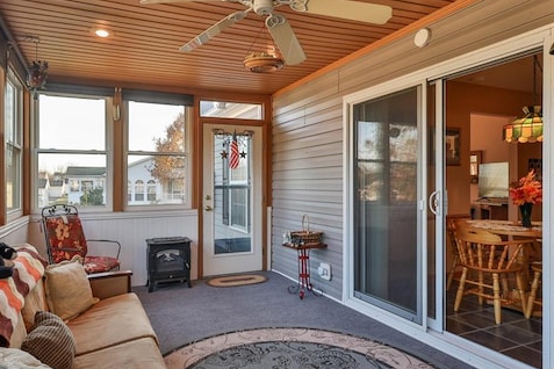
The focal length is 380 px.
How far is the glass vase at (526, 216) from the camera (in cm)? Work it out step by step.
Opposite edges: (526, 202), (524, 227)
True size ≈ 22.6 cm
Size in pixels = √((526 - 524)² + (227 - 202)²) = 25 px
Depth = focal length × true size / size in pixels = 380 × 22.6 / 25 = 343.5 cm
